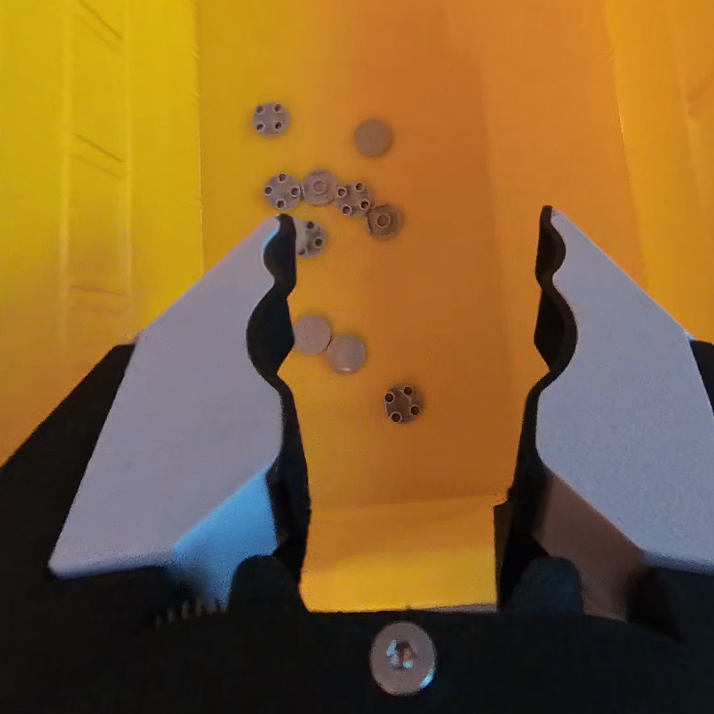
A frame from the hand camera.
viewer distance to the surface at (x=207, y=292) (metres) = 0.107
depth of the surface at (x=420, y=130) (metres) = 0.227
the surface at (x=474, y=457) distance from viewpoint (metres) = 0.227
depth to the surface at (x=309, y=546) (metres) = 0.210
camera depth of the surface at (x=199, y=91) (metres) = 0.243
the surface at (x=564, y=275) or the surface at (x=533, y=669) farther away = surface at (x=564, y=275)
